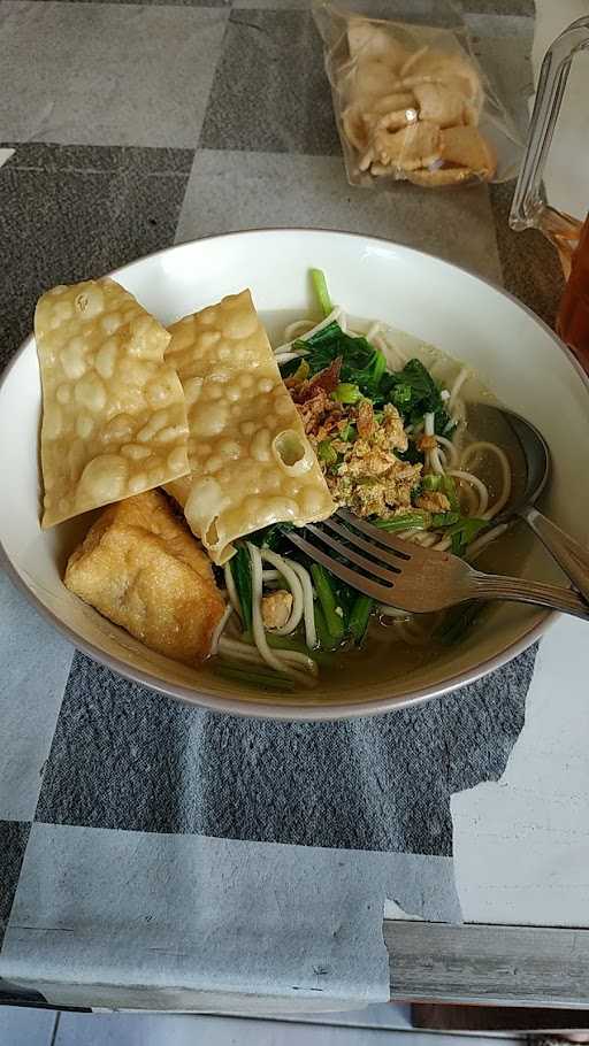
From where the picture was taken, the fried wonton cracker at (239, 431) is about 16 in away.
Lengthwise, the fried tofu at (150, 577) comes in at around 2 in.
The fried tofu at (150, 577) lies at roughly 15 in from the camera.
